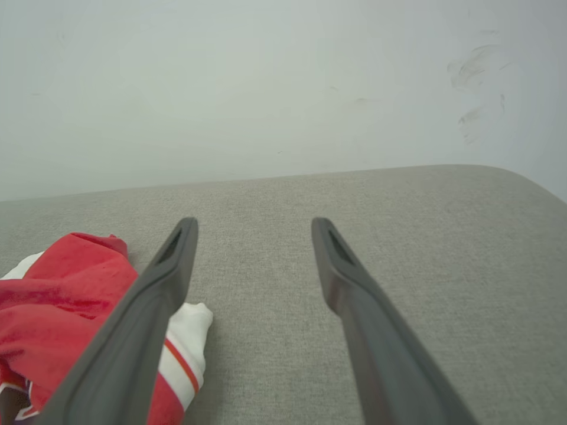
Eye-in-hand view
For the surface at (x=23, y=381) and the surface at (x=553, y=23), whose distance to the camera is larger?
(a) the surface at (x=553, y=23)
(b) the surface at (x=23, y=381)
(a)
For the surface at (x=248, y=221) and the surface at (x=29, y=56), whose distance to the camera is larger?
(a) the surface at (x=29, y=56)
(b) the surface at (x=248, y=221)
(a)
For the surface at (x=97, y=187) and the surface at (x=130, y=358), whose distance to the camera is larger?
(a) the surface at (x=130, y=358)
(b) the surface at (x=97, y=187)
(b)
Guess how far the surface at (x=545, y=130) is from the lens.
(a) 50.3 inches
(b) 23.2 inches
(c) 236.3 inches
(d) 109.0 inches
(b)
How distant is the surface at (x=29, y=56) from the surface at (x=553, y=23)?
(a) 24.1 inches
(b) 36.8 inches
(b)
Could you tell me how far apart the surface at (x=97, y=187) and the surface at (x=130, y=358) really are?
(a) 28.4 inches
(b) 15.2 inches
(a)
